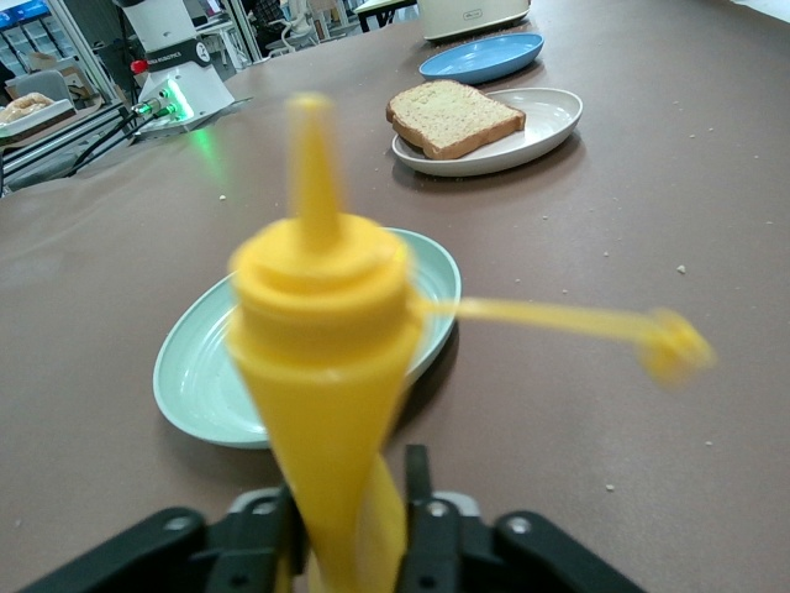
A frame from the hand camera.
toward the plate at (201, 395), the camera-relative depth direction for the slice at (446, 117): closer
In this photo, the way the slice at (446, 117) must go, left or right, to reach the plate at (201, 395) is left.
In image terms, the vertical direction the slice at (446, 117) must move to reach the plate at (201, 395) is down.
